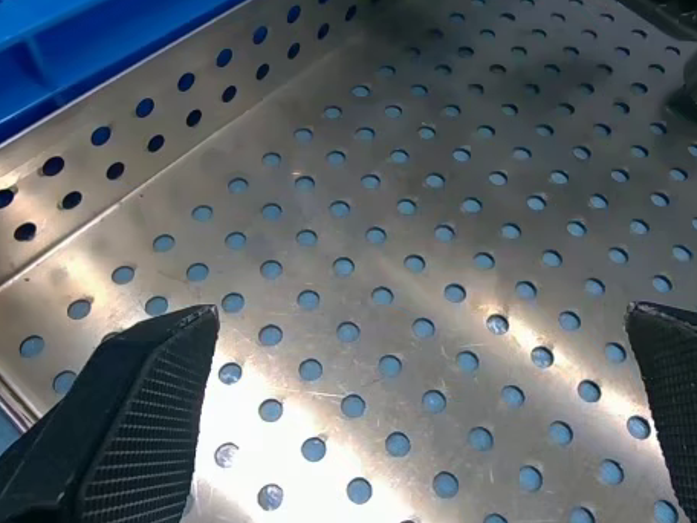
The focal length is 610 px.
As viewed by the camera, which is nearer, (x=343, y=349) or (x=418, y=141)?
(x=343, y=349)

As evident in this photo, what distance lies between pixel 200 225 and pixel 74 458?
0.452 feet

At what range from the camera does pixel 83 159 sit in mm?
174

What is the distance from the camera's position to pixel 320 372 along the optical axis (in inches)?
6.71

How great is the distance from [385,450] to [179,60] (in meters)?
0.127

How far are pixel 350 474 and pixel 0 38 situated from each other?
13.7 cm

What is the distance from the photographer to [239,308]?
0.179 metres

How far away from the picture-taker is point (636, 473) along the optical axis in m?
0.161

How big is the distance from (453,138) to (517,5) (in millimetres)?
91

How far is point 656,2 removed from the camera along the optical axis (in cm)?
18.9

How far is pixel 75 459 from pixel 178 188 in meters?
0.149

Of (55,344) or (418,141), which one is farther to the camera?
(418,141)

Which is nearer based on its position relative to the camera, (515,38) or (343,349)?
(343,349)

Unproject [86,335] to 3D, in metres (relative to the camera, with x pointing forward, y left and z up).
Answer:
(0.172, 0.074, -0.021)

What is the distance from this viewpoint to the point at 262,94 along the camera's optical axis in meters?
0.222

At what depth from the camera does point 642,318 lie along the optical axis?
0.317 ft

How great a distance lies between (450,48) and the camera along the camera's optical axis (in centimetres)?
24.9

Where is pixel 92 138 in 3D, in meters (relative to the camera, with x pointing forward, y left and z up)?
(0.171, 0.073, 0.035)

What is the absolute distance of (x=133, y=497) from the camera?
0.068 m

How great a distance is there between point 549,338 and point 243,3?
13.9cm

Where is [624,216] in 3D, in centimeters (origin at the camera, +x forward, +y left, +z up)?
(20.9, -9.6, 1.6)
